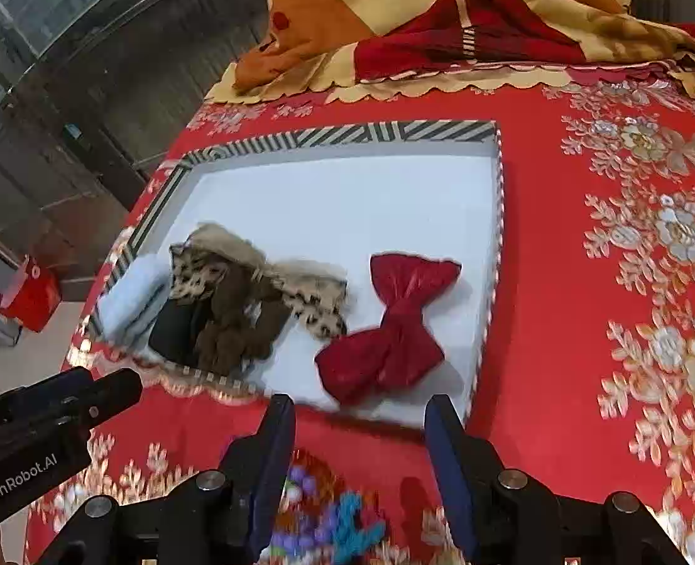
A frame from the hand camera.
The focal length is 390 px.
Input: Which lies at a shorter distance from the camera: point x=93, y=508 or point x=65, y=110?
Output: point x=93, y=508
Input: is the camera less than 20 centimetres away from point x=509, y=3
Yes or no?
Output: no
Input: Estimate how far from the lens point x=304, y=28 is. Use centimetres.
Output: 44.9
